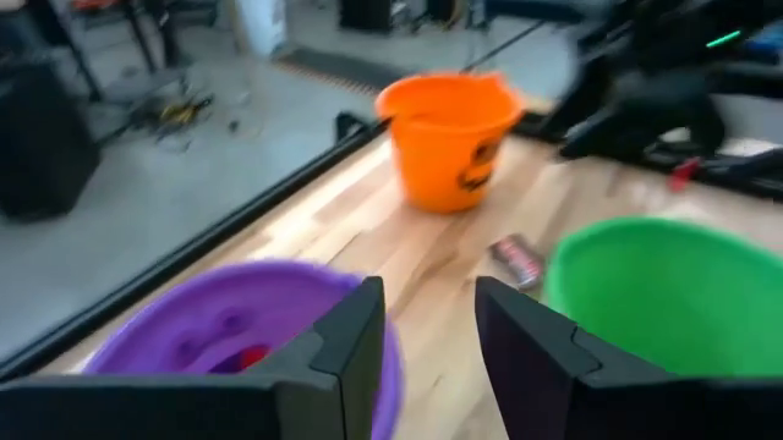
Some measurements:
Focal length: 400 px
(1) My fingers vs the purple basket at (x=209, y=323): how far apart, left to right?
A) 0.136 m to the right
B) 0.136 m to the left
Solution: B
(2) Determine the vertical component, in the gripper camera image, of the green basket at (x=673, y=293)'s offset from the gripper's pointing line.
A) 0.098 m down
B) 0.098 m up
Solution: A
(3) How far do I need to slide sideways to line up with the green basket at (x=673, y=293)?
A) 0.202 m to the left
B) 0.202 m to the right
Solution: B
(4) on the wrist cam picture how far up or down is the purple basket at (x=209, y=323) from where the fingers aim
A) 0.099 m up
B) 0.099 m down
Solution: B
